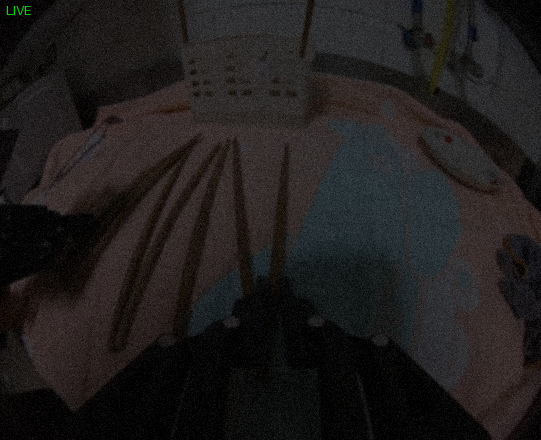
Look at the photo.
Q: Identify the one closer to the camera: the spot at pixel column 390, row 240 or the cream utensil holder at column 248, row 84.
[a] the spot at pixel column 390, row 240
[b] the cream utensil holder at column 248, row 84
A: [a] the spot at pixel column 390, row 240
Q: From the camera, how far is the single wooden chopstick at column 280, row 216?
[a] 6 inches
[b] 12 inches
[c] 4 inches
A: [a] 6 inches
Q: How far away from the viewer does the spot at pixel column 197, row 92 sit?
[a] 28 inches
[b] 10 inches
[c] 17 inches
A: [b] 10 inches
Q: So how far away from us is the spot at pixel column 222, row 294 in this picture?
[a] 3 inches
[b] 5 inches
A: [b] 5 inches
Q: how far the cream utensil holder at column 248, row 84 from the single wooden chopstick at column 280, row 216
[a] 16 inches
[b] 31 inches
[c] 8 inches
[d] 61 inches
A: [c] 8 inches
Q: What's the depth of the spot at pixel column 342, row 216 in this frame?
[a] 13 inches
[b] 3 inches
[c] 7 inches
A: [c] 7 inches
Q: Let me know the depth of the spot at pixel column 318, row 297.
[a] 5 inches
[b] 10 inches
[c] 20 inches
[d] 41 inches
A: [a] 5 inches
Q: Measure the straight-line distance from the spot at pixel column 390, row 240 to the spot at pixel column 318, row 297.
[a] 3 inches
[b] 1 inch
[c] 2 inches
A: [a] 3 inches
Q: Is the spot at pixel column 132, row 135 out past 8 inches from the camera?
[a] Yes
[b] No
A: [a] Yes
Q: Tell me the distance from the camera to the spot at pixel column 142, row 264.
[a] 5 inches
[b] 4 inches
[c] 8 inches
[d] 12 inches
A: [a] 5 inches
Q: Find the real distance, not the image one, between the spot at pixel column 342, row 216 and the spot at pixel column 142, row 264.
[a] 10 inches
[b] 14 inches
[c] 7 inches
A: [c] 7 inches
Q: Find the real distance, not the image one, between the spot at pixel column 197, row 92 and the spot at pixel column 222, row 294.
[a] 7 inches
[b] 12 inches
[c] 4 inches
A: [b] 12 inches
